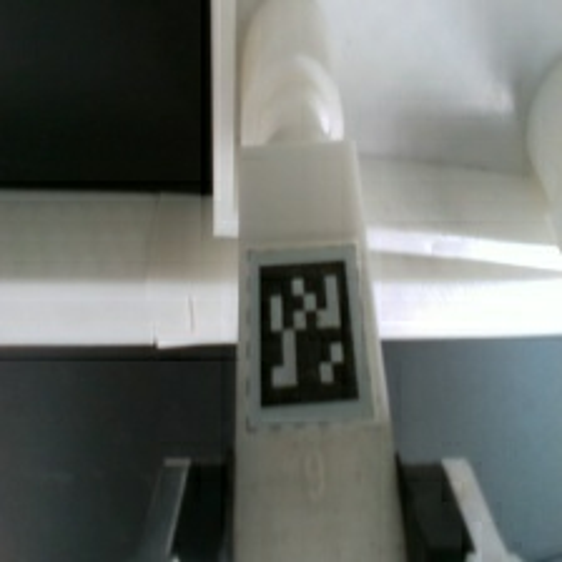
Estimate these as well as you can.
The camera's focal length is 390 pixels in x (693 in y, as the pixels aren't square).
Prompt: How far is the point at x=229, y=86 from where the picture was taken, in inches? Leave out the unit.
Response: 4.7

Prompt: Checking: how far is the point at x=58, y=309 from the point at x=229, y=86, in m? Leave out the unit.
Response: 0.089

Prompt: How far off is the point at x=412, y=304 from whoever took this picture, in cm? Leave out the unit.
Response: 17.3

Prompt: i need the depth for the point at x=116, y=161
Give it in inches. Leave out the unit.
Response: 6.7

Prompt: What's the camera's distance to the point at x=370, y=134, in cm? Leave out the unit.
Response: 17.2

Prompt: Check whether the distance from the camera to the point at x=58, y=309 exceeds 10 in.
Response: no

